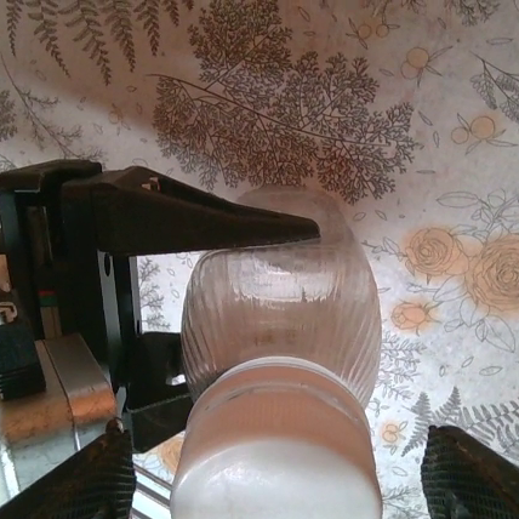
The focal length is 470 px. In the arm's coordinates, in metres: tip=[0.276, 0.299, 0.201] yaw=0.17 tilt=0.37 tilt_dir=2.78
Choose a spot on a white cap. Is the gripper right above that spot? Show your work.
White cap: pixel (274, 491)
Spot straight below the gripper: (289, 434)
Offset right in the image ≈ -0.002 m
Offset up in the image ≈ -0.011 m
Image right, in the arm's axes = (cos(yaw), sin(yaw)) = (cos(0.17), sin(0.17)) = (0.986, 0.169)
Image up, in the arm's axes = (-sin(yaw), cos(yaw)) = (-0.169, 0.986)
Move = offset right × image right + offset up × image up = -0.002 × (0.986, 0.169) + (-0.011) × (-0.169, 0.986) = (0.000, -0.011) m
Target = tip + move = (0.276, 0.299) + (0.000, -0.011) = (0.276, 0.288) m
Distance to move = √(0.000² + (-0.011)²) = 0.011 m
Lined up (within 0.02 m)? 0.011 < 0.02, so yes
